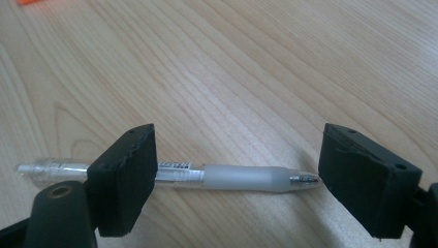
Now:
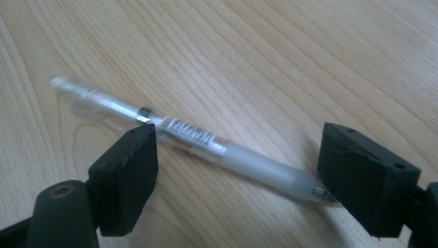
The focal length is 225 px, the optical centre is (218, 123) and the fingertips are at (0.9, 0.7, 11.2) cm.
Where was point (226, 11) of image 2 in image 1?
[209, 28]
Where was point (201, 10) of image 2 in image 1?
[186, 29]
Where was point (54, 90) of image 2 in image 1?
[52, 110]
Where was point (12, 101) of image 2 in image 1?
[14, 122]
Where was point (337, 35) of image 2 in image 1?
[312, 45]
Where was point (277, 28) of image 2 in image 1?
[256, 41]
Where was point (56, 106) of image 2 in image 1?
[54, 125]
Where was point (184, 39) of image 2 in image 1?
[170, 57]
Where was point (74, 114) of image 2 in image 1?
[71, 132]
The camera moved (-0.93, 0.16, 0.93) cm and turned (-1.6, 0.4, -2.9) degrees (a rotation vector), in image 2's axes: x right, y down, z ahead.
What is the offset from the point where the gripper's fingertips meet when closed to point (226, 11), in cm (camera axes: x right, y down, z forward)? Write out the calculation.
Match in image 1: (209, 28)
Lens distortion: small
Without the rotation = (209, 28) rotated by (1.6, -0.4, 2.9) degrees = (212, 20)
Disparity in x = 212 - 226 = -14 px
Pixels from centre = 212 - 218 = -6 px
Depth = (focal length * move right - pixels from centre * move ahead) / disparity = (225 * (-0.93) - (-6) * 0.93) / (-14) = (-209.25 - (-5.58)) / (-14) = -203.67 / (-14) = 14.5 cm
Right of the camera = (x - centre x) * depth / focal length = (226 - 218) * 14.5 / 225 = 0.5 cm
Down from the camera = (y - centre y) * depth / focal length = (11 - 123) * 14.5 / 225 = -7.2 cm
Offset = (right, down, depth) - fingertips = (0.5, -7.2, 14.5) - (0.9, 0.7, 11.2) = (-0.4, -7.9, 3.3) cm
Would the fingertips close on that exact spot? no
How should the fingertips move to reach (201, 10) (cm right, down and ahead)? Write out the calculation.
Match in image 1: (186, 29)
Lens distortion: small
Without the rotation = (186, 29) rotated by (1.6, -0.4, 2.9) degrees = (189, 20)
Disparity in x = 189 - 201 = -12 px
Pixels from centre = 189 - 218 = -29 px
Depth = (focal length * move right - pixels from centre * move ahead) / disparity = (225 * (-0.93) - (-29) * 0.93) / (-12) = (-209.25 - (-26.97)) / (-12) = -182.28 / (-12) = 15.2 cm
Right of the camera = (x - centre x) * depth / focal length = (201 - 218) * 15.2 / 225 = -1.1 cm
Down from the camera = (y - centre y) * depth / focal length = (10 - 123) * 15.2 / 225 = -7.6 cm
Offset = (right, down, depth) - fingertips = (-1.1, -7.6, 15.2) - (0.9, 0.7, 11.2) = (-2.0, -8.3, 4.0) cm
Would the fingertips close on that exact spot? no
